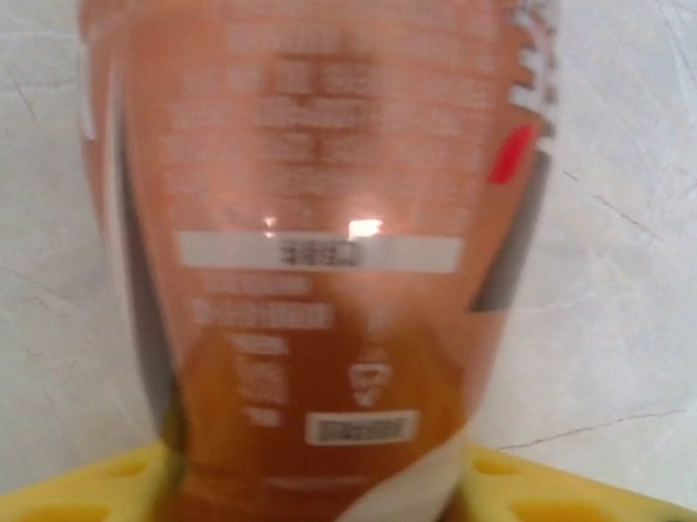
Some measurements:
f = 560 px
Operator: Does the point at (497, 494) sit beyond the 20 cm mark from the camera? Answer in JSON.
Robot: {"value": false}
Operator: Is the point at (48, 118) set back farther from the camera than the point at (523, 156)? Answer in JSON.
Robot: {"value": true}
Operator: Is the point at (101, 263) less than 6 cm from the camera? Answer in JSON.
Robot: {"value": false}
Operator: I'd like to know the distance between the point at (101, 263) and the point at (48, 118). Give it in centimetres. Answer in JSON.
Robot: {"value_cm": 2.7}
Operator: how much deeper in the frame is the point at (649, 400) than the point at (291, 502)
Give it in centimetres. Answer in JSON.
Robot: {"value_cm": 4.7}
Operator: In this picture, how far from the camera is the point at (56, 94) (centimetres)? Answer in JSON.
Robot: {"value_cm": 9.2}
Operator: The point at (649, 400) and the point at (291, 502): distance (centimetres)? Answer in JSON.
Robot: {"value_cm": 7.9}
